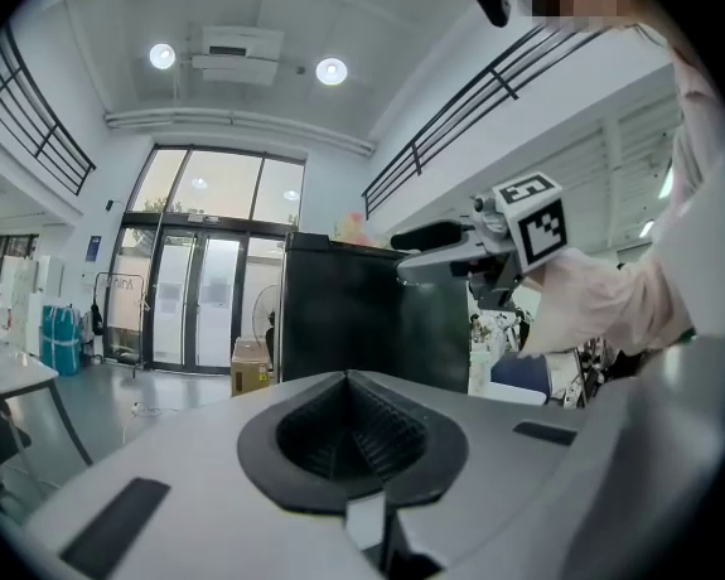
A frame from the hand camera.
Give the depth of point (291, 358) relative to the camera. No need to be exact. ~10 inches
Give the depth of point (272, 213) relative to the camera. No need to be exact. ~131 inches
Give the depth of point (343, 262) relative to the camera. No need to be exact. ~12 inches
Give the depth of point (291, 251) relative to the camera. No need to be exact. ~10 inches
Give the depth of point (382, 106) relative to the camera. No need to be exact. ~117 inches
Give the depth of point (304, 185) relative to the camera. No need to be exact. ~134 inches
